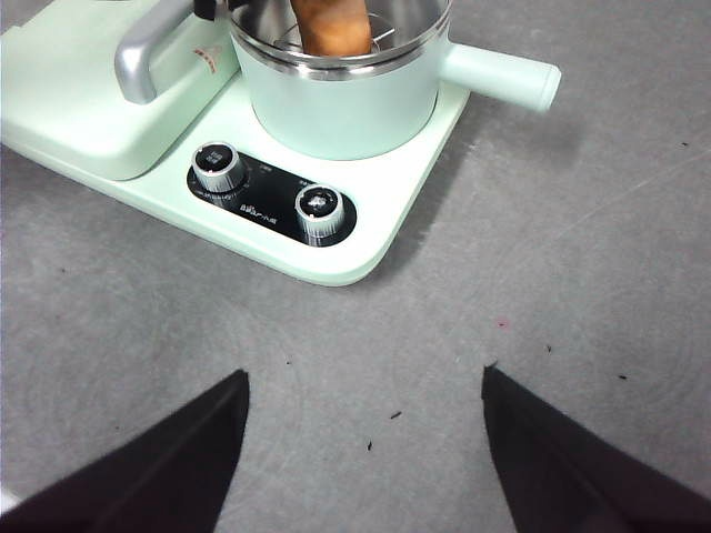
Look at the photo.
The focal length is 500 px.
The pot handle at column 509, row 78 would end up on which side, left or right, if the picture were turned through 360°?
right
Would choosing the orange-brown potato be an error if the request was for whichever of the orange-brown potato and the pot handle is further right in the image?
yes
